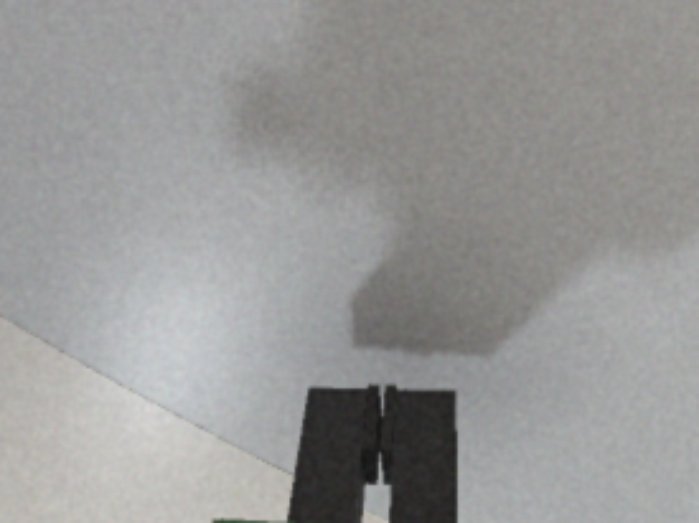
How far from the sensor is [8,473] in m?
0.19

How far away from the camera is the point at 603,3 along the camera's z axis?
108 millimetres

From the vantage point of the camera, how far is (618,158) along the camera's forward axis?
122 millimetres

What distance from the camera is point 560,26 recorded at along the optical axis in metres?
0.11

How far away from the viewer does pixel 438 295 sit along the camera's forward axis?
5.60 inches

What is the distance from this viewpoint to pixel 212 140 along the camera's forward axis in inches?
5.16

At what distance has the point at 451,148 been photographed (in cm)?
12.6

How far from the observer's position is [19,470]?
0.631 ft
